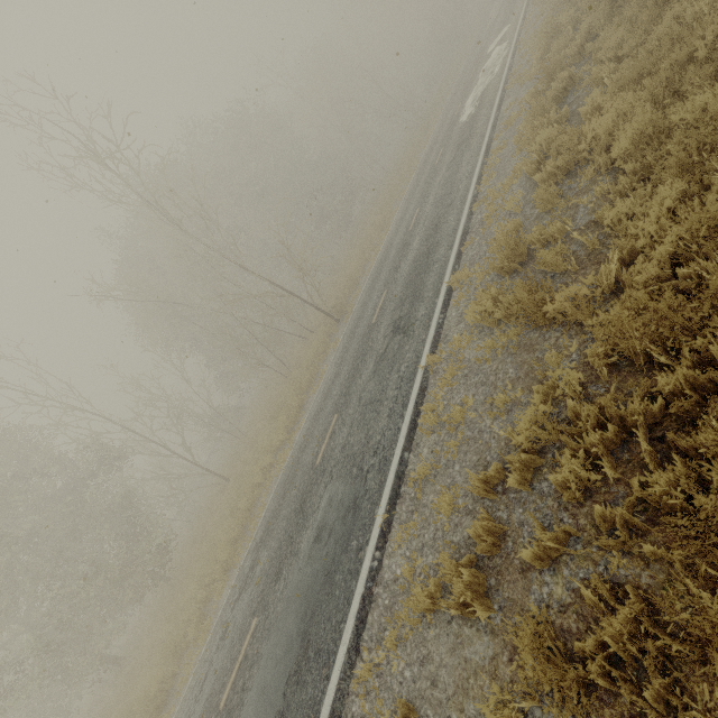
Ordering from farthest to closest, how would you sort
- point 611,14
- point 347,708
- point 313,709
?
point 611,14, point 313,709, point 347,708

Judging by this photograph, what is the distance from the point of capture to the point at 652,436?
3334 millimetres

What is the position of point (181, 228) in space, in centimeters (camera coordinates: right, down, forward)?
(-813, -598, 1642)

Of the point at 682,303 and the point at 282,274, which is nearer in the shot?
the point at 682,303

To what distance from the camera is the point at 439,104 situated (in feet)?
103

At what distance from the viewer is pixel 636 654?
253cm

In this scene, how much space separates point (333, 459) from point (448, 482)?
4.02m

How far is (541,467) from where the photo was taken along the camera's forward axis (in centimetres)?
403

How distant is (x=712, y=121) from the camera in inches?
159

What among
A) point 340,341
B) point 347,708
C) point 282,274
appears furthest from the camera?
point 282,274

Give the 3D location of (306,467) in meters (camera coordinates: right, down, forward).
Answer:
(-1.47, 3.05, 10.10)

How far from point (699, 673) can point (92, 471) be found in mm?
22692

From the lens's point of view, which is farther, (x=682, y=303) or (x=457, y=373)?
(x=457, y=373)

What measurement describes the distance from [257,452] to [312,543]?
11.9 meters

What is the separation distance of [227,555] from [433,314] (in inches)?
426

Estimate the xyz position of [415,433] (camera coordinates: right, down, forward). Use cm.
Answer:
(103, 136, 655)

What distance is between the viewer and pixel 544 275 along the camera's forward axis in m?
5.81

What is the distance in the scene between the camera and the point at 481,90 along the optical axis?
1709cm

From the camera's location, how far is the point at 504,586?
3678 mm

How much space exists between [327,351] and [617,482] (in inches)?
568

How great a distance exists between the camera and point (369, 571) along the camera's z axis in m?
5.46

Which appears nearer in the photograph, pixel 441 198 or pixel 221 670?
pixel 221 670
